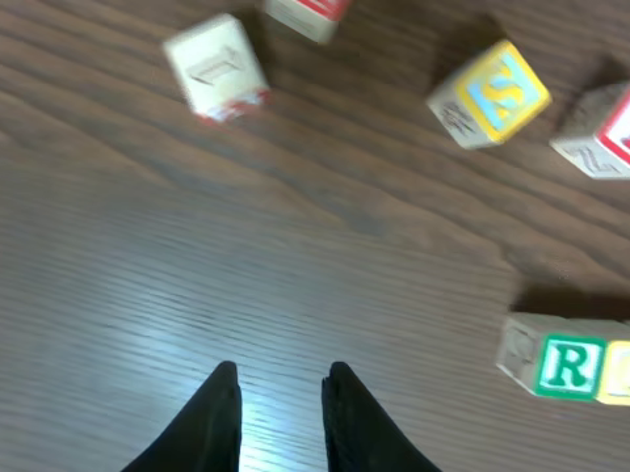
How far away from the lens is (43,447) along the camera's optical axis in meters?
0.205

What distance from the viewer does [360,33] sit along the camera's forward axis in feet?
0.647

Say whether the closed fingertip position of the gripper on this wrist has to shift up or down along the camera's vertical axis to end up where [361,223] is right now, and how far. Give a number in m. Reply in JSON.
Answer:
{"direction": "up", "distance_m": 0.040}

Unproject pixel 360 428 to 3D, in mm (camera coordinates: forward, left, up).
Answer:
(68, -7, -30)

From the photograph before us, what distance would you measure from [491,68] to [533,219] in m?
0.082

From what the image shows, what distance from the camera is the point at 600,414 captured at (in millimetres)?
238

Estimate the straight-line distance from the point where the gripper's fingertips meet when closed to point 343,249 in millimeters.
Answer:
120

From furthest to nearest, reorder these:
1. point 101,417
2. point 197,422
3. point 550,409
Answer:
1. point 550,409
2. point 101,417
3. point 197,422

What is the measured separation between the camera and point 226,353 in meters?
0.210

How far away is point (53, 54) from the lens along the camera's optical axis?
182 millimetres

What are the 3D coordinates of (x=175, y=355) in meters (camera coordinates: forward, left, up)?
(0.207, 0.070, -0.060)

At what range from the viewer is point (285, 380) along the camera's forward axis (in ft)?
0.706

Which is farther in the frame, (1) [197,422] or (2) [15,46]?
(2) [15,46]

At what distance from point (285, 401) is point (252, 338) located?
0.124ft

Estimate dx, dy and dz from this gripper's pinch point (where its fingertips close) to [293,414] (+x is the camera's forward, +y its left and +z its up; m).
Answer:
(0.124, 0.002, -0.058)

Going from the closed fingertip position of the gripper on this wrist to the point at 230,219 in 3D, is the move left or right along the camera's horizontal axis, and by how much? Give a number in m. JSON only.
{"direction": "left", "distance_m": 0.032}

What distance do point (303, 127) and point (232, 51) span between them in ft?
0.165

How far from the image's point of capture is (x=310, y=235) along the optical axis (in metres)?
0.207

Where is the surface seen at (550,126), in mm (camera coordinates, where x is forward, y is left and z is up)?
(213, -112, 53)

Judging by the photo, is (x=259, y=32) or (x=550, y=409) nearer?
(x=259, y=32)

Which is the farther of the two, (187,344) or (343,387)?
(187,344)

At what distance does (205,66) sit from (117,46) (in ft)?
0.184

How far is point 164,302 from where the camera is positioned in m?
0.203

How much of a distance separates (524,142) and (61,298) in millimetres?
237

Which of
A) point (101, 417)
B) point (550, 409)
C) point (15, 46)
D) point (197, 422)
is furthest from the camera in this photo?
point (550, 409)

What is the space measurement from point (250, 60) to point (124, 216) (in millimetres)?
93

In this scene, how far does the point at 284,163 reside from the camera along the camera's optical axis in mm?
201
